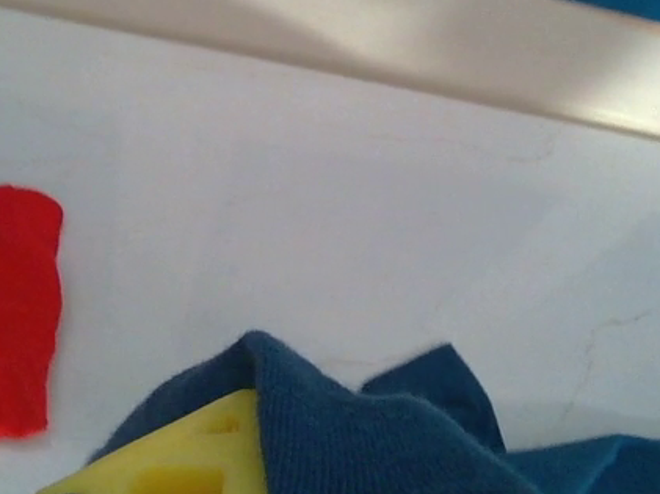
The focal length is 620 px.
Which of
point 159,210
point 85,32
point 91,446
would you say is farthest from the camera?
point 85,32

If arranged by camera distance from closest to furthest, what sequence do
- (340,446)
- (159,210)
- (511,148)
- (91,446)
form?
(340,446)
(91,446)
(159,210)
(511,148)

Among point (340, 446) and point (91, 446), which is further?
point (91, 446)

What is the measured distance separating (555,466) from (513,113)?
0.359 m

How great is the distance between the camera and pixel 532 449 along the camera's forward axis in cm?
44.6

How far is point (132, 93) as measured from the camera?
500 millimetres

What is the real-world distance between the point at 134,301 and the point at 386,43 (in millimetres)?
334

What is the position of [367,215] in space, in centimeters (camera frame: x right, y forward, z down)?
(3.0, 51.0, -2.6)

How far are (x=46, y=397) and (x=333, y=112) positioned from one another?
0.343m

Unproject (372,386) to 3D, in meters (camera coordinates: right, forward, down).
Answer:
(0.028, 0.430, 0.094)

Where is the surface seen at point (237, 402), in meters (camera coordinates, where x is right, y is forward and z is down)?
(-0.013, 0.087, 0.022)

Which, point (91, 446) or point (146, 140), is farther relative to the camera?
point (146, 140)

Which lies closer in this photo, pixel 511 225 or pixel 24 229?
pixel 24 229

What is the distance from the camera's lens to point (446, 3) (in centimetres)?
53.5

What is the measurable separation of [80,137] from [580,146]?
1.582ft

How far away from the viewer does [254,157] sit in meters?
0.504

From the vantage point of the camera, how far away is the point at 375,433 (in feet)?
0.261

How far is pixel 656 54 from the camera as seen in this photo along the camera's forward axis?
23.39 inches

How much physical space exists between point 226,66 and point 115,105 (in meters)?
0.114

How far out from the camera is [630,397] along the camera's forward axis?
1.630 ft

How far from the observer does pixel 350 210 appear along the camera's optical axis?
1.663ft

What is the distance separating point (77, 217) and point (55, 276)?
0.204 ft

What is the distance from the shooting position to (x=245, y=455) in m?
0.073
